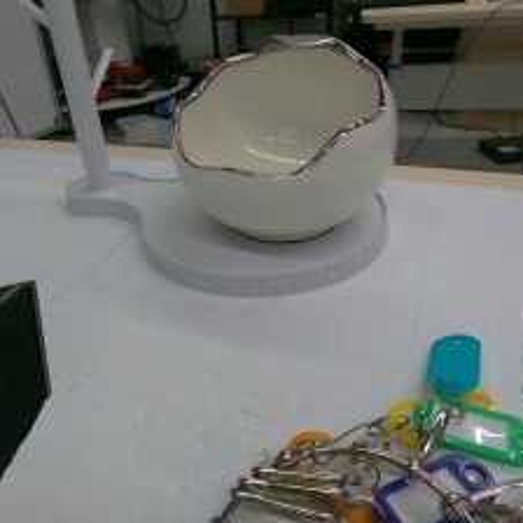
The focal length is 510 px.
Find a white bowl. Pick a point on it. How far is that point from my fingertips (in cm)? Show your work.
Where the fingertips would meet: at (271, 309), depth ≈ 11.2 cm
White bowl: at (283, 136), depth ≈ 35.1 cm
Ahead = object depth - fingertip depth = 35.1 - 11.2 = 23.9 cm
Right of the fingertips ≈ 2.8 cm
Down from the fingertips ≈ -10.5 cm
Total distance = sqrt(ahead^2 + right^2 + down^2) = sqrt(23.9^2 + 2.8^2 + (-10.5)^2) = 26.3 cm
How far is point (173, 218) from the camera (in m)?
0.35
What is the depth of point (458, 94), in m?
1.92
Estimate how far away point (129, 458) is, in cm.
20.8
